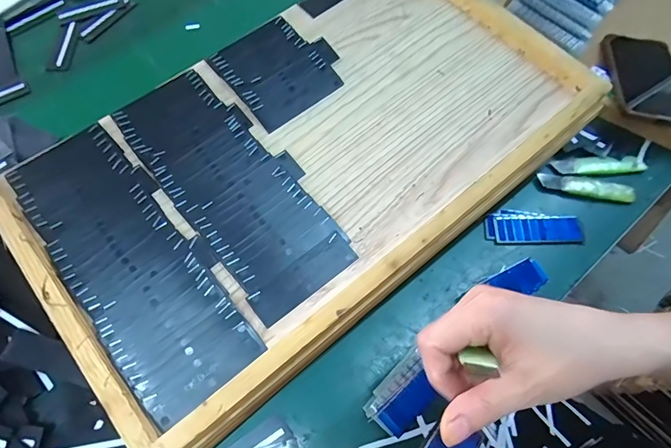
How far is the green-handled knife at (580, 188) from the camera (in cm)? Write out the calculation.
Edges: (536, 181), (635, 195)
Actual span parallel to the image plane: about 11.0 cm
Apparent span = sqrt((635 - 536)^2 + (195 - 181)^2) = 100 px
Focal length: about 420 px
Depth = focal length * actual span / apparent span = 420 * 11.0 / 100 = 46.2 cm
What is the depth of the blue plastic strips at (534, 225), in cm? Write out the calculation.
Edges: (484, 227), (581, 227)
Actual span parallel to the image plane: about 10.4 cm
Apparent span = 581 - 484 = 97 px
Depth = focal length * actual span / apparent span = 420 * 10.4 / 97 = 45.0 cm
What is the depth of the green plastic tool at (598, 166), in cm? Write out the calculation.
Edges: (550, 166), (646, 166)
Actual span parallel to the image plane: about 11.0 cm
Apparent span = 646 - 550 = 96 px
Depth = focal length * actual span / apparent span = 420 * 11.0 / 96 = 48.1 cm
